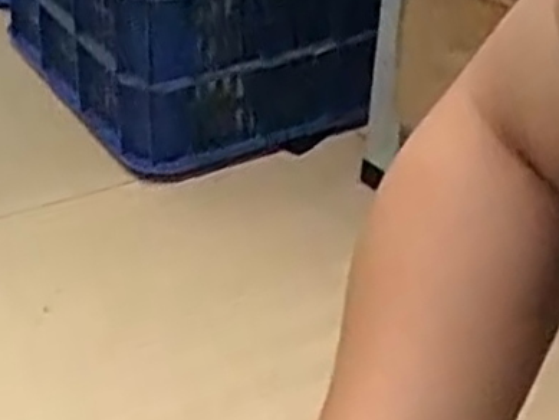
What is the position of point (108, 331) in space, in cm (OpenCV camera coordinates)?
(-13.4, 9.5, 80.3)

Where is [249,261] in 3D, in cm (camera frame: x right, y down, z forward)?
(-2.7, 4.6, 92.5)

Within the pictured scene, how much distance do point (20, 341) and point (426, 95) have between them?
0.38 metres

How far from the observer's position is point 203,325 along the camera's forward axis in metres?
0.83

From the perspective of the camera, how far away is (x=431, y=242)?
39.8 centimetres

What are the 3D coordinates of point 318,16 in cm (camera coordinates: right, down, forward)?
(3.8, -18.8, 98.8)

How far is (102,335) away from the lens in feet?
2.62

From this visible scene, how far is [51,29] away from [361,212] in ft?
1.27

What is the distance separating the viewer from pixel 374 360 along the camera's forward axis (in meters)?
0.40

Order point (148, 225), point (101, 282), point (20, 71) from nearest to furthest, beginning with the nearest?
point (101, 282) < point (148, 225) < point (20, 71)

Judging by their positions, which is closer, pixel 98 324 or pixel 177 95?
pixel 98 324

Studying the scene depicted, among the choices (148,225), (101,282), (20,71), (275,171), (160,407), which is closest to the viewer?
(160,407)

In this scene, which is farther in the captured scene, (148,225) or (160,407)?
(148,225)

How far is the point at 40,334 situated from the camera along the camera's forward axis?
2.588ft

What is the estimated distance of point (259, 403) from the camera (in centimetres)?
76.5

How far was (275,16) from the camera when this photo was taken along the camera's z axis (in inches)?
37.53

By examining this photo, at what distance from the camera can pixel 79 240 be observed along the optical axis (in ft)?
2.92

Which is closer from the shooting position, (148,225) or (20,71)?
(148,225)

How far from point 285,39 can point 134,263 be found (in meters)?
0.27

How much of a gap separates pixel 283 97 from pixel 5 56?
473mm

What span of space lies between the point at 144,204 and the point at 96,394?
25.2 cm

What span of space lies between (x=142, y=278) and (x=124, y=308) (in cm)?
4.8

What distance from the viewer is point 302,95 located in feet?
3.37
